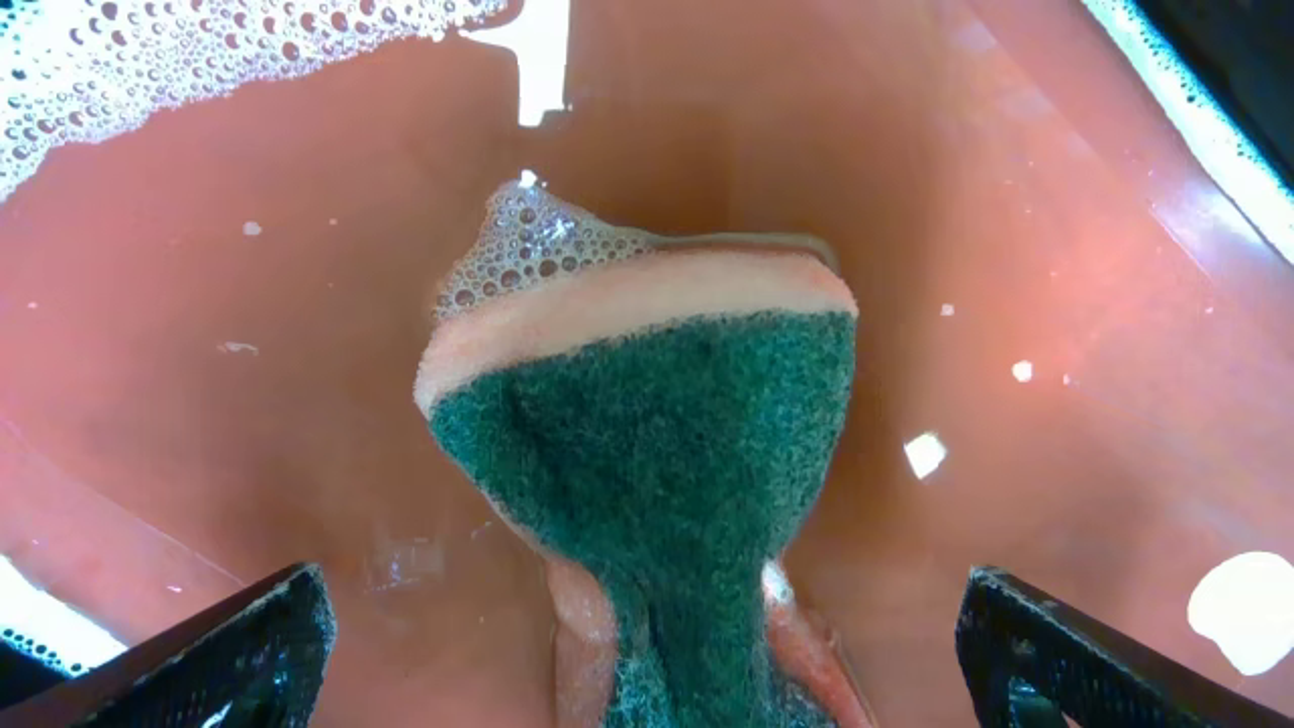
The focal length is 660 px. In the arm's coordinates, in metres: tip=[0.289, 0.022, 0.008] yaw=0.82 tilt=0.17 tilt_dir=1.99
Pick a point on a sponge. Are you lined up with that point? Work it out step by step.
Sponge: at (650, 423)
Spot straight below the gripper: (639, 602)
Gap right in the image ≈ 0.000 m
Gap up in the image ≈ 0.032 m
Image right, in the arm's axes = (cos(yaw), sin(yaw)) = (cos(0.82), sin(0.82)) = (0.682, 0.731)
Image up, in the arm's axes = (-sin(yaw), cos(yaw)) = (-0.731, 0.682)
Move = gap right × image right + gap up × image up = 0.000 × (0.682, 0.731) + 0.032 × (-0.731, 0.682) = (-0.023, 0.022) m
New position = tip + move = (0.289, 0.022) + (-0.023, 0.022) = (0.266, 0.044) m
Distance to move = √((-0.023)² + 0.022²) = 0.032 m
Lined up (within 0.02 m)? 0.032 ≥ 0.02, so no
